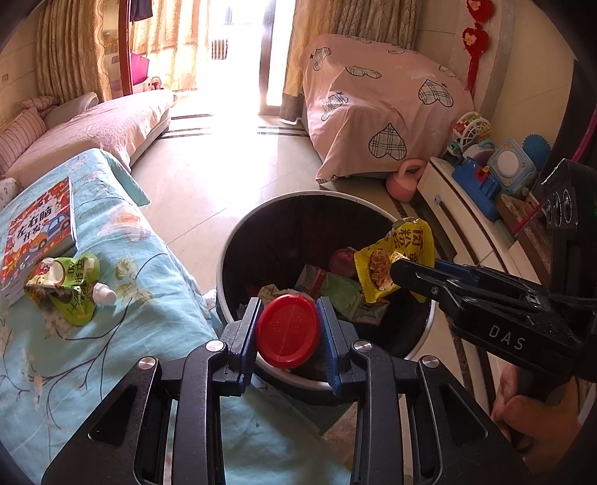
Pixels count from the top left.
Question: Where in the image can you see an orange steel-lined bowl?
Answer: I don't see an orange steel-lined bowl.

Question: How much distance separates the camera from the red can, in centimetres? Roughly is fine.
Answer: 10 cm

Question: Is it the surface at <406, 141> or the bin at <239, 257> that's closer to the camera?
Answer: the bin at <239, 257>

